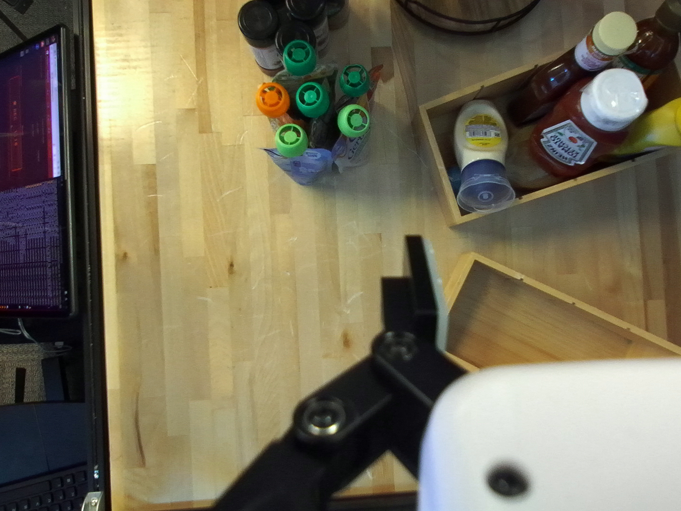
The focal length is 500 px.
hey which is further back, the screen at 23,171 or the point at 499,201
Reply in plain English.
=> Comparing the screen at 23,171 with the point at 499,201, the object at greater depth is the screen at 23,171.
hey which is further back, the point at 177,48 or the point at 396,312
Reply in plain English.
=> Comparing the point at 177,48 with the point at 396,312, the object at greater depth is the point at 177,48.
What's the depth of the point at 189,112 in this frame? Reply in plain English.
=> Measured from the camera, the point at 189,112 is 64.5 cm away.
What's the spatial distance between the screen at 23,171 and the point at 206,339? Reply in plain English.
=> A straight line from the screen at 23,171 to the point at 206,339 would be 32.9 cm long.
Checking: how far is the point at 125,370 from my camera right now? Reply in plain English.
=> From the look of it, the point at 125,370 is 64.4 cm from the camera.
